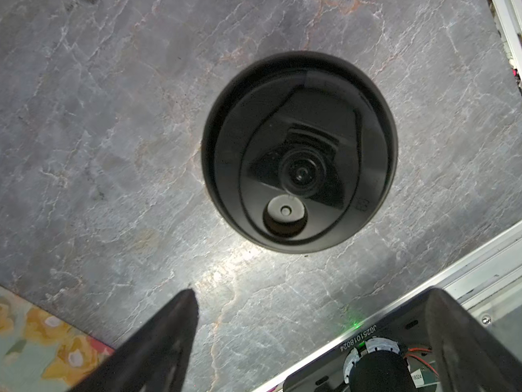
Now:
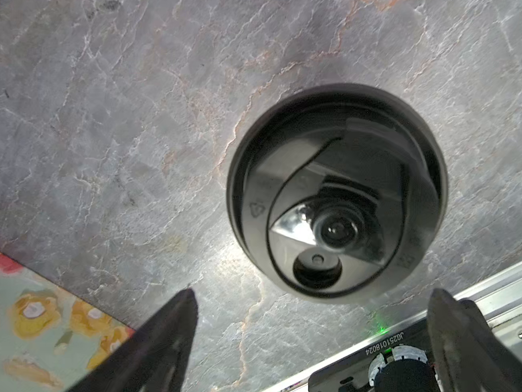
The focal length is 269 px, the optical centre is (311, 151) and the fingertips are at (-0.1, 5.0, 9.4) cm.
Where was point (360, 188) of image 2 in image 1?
[322, 134]
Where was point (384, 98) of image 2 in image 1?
[343, 65]
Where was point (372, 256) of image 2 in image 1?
[333, 200]
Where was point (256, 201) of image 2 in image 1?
[228, 149]
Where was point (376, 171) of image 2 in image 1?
[334, 118]
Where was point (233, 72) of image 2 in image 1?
[209, 65]
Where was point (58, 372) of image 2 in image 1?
[7, 382]
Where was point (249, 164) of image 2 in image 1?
[221, 119]
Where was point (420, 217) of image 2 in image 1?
[372, 160]
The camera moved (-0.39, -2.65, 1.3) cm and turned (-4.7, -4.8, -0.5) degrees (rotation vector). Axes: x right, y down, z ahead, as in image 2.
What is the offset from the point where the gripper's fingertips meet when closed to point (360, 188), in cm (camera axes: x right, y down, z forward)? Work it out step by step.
In image 1: (322, 134)
Lens distortion: small
Without the rotation = (322, 134) rotated by (4.7, 4.8, 0.5) degrees = (345, 112)
Shift in y = 112 - 188 = -76 px
Pixels from centre = 112 - 151 = -39 px
Depth = (focal length * move down - pixels from centre * move ahead) / shift = (269 * (-2.65) - (-39) * 1.3) / (-76) = (-712.85 - (-50.7)) / (-76) = -662.15 / (-76) = 8.7 cm
Right of the camera = (x - centre x) * depth / focal length = (360 - 311) * 8.7 / 269 = 1.6 cm
Down from the camera = (y - centre y) * depth / focal length = (188 - 151) * 8.7 / 269 = 1.2 cm
Offset = (right, down, depth) - fingertips = (1.6, 1.2, 8.7) - (-0.1, 5.0, 9.4) = (1.7, -3.8, -0.7) cm
Between the fingers? no
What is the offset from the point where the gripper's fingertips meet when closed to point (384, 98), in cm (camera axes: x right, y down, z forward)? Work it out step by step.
In image 1: (343, 65)
Lens distortion: small
Without the rotation = (343, 65) rotated by (4.7, 4.8, 0.5) degrees = (368, 39)
Shift in y = 39 - 98 = -59 px
Pixels from centre = 39 - 151 = -112 px
Depth = (focal length * move down - pixels from centre * move ahead) / shift = (269 * (-2.65) - (-112) * 1.3) / (-59) = (-712.85 - (-145.6)) / (-59) = -567.25 / (-59) = 9.6 cm
Right of the camera = (x - centre x) * depth / focal length = (384 - 311) * 9.6 / 269 = 2.6 cm
Down from the camera = (y - centre y) * depth / focal length = (98 - 151) * 9.6 / 269 = -1.9 cm
Offset = (right, down, depth) - fingertips = (2.6, -1.9, 9.6) - (-0.1, 5.0, 9.4) = (2.7, -6.9, 0.2) cm
Between the fingers? no
